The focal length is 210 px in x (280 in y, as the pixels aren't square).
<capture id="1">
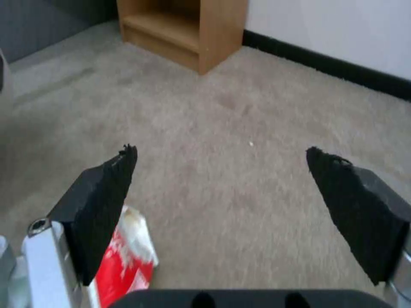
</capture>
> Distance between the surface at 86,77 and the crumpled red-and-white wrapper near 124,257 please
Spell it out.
five hundred twenty-three millimetres
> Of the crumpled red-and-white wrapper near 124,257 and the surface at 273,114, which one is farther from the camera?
the surface at 273,114
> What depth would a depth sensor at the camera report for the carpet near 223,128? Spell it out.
five hundred twenty-six millimetres
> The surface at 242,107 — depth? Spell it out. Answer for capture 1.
five hundred ninety-two millimetres
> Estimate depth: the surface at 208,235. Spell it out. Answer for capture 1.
three hundred forty-three millimetres
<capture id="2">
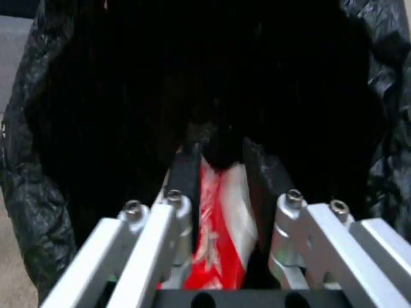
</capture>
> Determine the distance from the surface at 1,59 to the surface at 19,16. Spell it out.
eighty-five millimetres
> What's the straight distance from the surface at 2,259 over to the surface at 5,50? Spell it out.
three hundred thirty-seven millimetres
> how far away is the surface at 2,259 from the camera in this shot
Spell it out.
three hundred seventy-six millimetres
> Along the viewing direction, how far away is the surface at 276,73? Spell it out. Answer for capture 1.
seven hundred fifty-three millimetres
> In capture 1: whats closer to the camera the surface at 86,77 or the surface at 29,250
the surface at 29,250
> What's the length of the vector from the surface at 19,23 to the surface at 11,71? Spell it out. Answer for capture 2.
ninety-two millimetres
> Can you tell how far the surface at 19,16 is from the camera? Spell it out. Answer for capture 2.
four hundred fifty-eight millimetres
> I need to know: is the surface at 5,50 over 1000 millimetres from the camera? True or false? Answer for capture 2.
false
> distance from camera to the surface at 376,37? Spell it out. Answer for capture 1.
six hundred sixty-six millimetres
